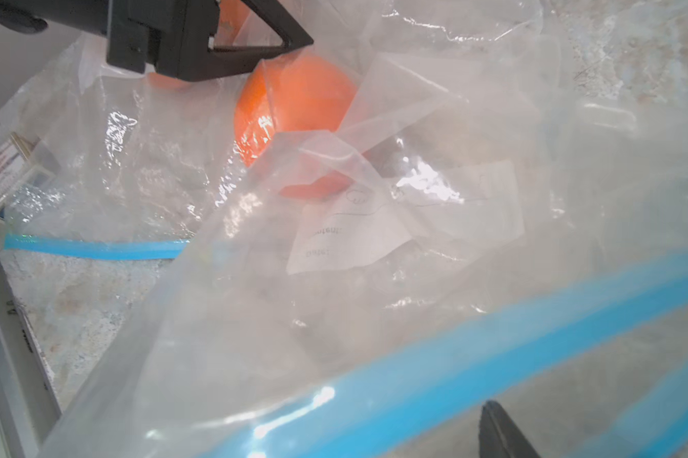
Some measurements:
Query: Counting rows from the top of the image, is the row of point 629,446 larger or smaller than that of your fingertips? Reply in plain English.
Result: The row number is larger for point 629,446.
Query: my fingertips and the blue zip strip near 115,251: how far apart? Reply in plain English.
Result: Distance from the fingertips to the blue zip strip near 115,251: 10.9 inches.
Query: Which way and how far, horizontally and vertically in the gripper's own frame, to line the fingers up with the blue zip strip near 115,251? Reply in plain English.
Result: Move 8.6 inches left and 2.2 inches down.
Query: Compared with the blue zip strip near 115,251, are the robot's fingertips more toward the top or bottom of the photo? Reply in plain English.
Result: The robot's fingertips are nearer the bottom of the photo than the blue zip strip near 115,251.
